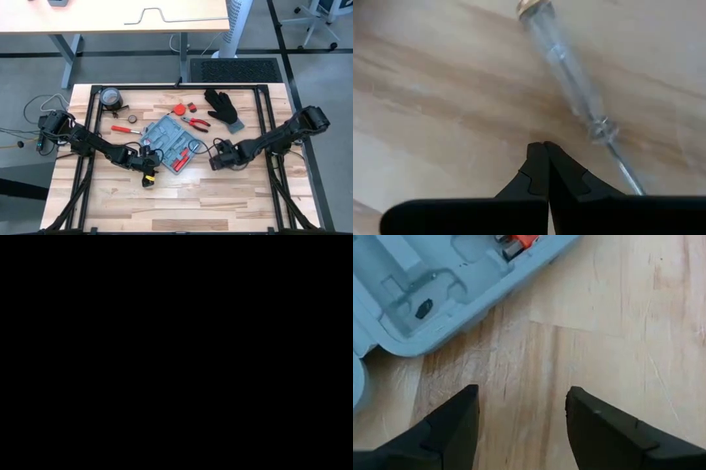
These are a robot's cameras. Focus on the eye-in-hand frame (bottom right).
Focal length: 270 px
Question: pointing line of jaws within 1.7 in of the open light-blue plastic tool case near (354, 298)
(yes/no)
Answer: no

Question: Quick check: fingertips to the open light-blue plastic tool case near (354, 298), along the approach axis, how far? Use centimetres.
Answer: 0.6 cm

